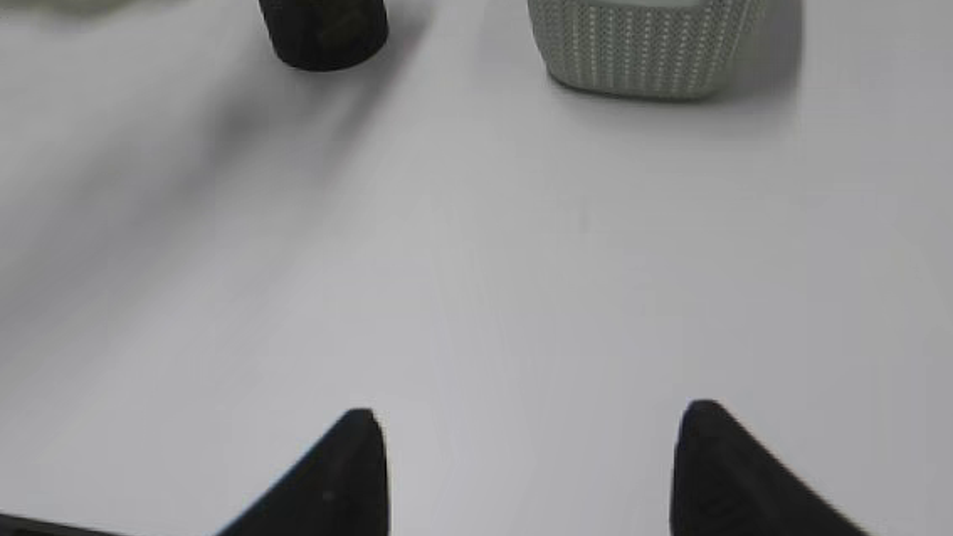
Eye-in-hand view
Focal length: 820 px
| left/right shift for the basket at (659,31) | Right: 8 cm |
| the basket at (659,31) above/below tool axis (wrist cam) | Up: 2 cm |
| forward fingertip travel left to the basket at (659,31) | 38 cm |
